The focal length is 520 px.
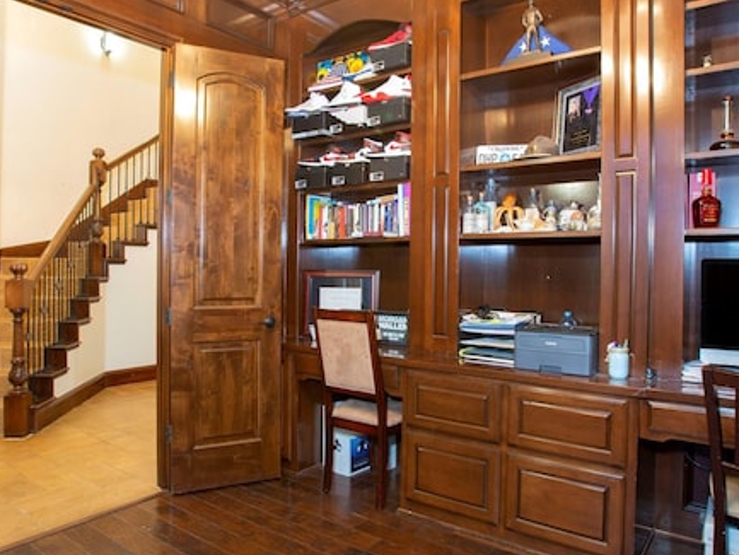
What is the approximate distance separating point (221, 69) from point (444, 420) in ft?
7.73

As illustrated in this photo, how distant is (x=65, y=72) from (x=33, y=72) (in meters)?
0.32

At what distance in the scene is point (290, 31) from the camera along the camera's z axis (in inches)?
138

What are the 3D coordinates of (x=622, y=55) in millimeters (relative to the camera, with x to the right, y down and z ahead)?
(1163, -1020, 2212)

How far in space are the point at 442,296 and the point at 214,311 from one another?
1.33 meters

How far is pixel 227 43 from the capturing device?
3.28m

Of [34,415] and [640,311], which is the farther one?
[34,415]

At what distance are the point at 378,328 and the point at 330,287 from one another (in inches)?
17.8

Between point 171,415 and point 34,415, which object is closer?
point 171,415

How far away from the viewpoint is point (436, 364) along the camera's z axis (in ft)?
8.50

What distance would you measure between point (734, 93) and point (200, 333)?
9.96ft

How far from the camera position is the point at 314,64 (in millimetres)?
3544

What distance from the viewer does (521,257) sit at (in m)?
2.85

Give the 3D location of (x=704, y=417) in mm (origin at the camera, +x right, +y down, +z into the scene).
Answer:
(1287, 538, 1894)

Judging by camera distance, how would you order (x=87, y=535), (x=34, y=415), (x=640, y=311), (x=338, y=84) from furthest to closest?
(x=34, y=415) > (x=338, y=84) > (x=87, y=535) > (x=640, y=311)

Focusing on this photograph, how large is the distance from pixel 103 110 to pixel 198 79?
4.29 metres

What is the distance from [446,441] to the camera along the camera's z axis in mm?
2573

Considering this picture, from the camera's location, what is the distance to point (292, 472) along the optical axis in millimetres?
3373

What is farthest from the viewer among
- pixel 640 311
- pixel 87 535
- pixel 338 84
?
pixel 338 84

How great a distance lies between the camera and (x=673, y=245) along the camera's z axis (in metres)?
2.16

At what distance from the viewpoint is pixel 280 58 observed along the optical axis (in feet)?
11.5

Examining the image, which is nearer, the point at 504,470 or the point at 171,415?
the point at 504,470

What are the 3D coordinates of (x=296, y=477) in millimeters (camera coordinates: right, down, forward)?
(-431, 1219, 3329)
